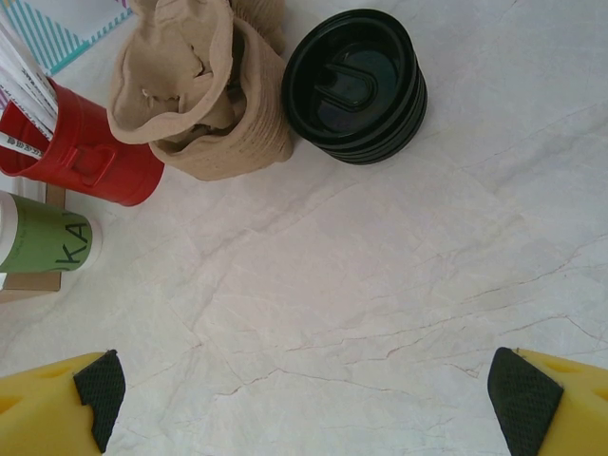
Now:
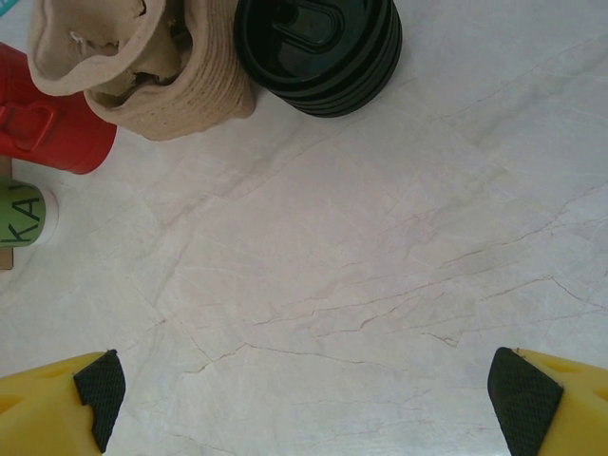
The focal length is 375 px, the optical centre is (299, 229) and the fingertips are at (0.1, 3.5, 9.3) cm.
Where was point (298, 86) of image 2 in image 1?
[338, 140]
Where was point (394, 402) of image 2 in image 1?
[418, 429]
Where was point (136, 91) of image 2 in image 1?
[194, 140]
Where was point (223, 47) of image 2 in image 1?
[272, 104]
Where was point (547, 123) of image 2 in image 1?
[558, 175]
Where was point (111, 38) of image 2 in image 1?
[173, 93]
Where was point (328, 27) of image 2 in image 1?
[363, 90]
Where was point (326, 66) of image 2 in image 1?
[361, 123]
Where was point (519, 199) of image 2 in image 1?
[534, 242]
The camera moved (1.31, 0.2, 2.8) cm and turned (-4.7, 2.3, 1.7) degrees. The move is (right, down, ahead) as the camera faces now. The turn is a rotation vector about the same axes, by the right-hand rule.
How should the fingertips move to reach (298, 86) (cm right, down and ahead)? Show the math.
In image 1: (338, 140)
Lens distortion: small
Corrected for the turn = (338, 140) rotated by (4.7, -2.3, -1.7) degrees = (320, 106)
Parallax in x = 320 − 298 = 22 px
Pixels from centre = 320 − 299 = 21 px
Depth = (focal length × move right − pixels from centre × move ahead) / parallax = (375 × 1.31 − 21 × 2.8) / 22 = (491.25 − 58.8) / 22 = 432.45 / 22 = 19.7 cm
Right of the camera = (x − centre x) × depth / focal length = (298 − 299) × 19.7 / 375 = -0.1 cm
Down from the camera = (y − centre y) × depth / focal length = (86 − 229) × 19.7 / 375 = -7.5 cm
Offset = (right, down, depth) − fingertips = (-0.1, -7.5, 19.7) − (0.1, 3.5, 9.3) = (-0.2, -11.0, 10.4) cm
Would the fingertips close on that exact spot? no
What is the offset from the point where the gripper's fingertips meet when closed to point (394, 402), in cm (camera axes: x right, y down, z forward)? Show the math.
In image 1: (418, 429)
Lens distortion: small
Corrected for the turn = (418, 429) rotated by (4.7, -2.3, -1.7) degrees = (403, 386)
Parallax in y = 386 − 402 = -16 px
Pixels from centre = 386 − 229 = 157 px
Depth = (focal length × move down − pixels from centre × move ahead) / parallax = (375 × 0.2 − 157 × 2.8) / (-16) = (75 − 439.6) / (-16) = -364.6 / (-16) = 22.8 cm
Right of the camera = (x − centre x) × depth / focal length = (394 − 299) × 22.8 / 375 = 5.8 cm
Down from the camera = (y − centre y) × depth / focal length = (402 − 229) × 22.8 / 375 = 10.5 cm
Offset = (right, down, depth) − fingertips = (5.8, 10.5, 22.8) − (0.1, 3.5, 9.3) = (5.7, 7.0, 13.5) cm
Would the fingertips close on that exact spot? no
